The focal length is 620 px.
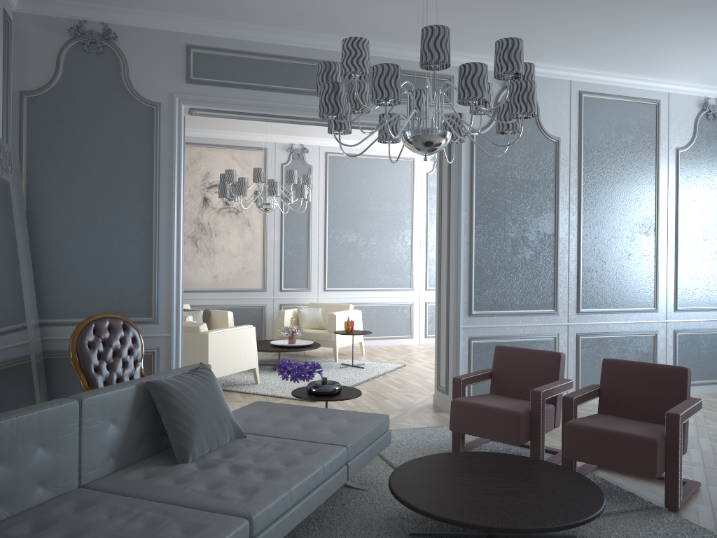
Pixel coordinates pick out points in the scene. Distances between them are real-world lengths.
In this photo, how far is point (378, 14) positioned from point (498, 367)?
2.39 m

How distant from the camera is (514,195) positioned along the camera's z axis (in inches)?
194

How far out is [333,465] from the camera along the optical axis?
2.53m

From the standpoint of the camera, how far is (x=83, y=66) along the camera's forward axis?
391 centimetres

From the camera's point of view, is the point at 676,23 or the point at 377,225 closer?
the point at 676,23

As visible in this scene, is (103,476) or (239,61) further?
(239,61)

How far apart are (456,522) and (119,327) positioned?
96.3 inches

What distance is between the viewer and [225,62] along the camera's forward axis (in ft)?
13.8

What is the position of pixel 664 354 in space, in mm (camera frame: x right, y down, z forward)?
(2667, 843, 5418)

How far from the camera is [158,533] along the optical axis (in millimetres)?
1814

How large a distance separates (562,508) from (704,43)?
145 inches

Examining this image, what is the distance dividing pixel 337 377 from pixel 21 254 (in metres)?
3.27

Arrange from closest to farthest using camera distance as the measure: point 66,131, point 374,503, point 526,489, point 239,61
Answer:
point 526,489 → point 374,503 → point 66,131 → point 239,61

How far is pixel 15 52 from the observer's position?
379cm

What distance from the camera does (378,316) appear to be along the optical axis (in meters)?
8.45

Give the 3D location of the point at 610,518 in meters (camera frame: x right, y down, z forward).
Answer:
(1.14, 1.18, 2.81)

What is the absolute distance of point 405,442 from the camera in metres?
3.96

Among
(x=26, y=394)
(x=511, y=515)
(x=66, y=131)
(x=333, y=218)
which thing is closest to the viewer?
(x=511, y=515)

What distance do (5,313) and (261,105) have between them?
2.11 metres

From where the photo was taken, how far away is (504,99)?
2517 mm

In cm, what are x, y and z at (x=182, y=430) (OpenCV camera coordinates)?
(-70, 68, 245)

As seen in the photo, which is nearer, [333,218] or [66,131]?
[66,131]

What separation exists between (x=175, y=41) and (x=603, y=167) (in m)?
3.51
